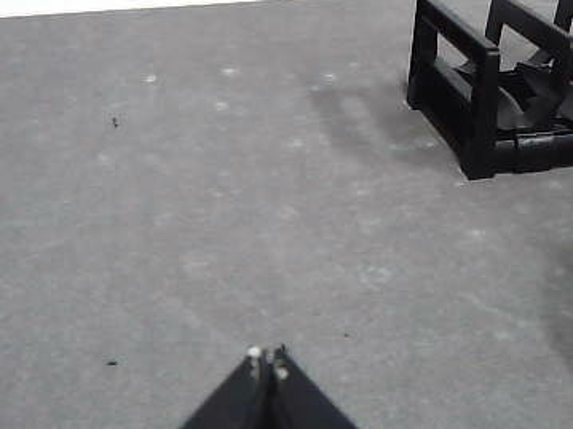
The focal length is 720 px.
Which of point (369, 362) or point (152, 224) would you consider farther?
point (152, 224)

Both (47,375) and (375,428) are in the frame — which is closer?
(375,428)

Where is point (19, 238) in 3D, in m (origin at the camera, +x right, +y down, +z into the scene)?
(-0.142, 0.013, 0.382)

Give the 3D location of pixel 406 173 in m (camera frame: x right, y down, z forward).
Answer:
(0.073, -0.025, 0.443)

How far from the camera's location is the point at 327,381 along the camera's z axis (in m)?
0.294

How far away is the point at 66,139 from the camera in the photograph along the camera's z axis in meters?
0.483

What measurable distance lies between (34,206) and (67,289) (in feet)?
0.282

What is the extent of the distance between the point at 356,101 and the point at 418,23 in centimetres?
7.0

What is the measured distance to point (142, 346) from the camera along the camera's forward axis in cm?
31.1

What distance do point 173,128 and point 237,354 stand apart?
232mm

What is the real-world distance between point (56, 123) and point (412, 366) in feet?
1.045

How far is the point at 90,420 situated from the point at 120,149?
0.232m

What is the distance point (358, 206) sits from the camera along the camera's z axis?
0.410m

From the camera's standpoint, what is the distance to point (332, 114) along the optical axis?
518 millimetres

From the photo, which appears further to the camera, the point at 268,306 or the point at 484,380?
the point at 268,306

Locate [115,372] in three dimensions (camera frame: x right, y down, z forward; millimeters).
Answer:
(-71, 66, 298)

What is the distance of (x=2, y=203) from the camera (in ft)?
1.350

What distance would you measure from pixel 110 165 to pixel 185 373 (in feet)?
0.639

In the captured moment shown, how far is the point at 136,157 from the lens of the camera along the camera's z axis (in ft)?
1.515

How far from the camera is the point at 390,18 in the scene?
70.3cm

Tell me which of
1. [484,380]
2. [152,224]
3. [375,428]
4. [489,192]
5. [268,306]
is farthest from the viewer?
[489,192]

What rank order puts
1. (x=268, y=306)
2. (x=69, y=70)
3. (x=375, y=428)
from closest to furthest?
(x=375, y=428) → (x=268, y=306) → (x=69, y=70)

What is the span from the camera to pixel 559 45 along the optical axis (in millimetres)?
428
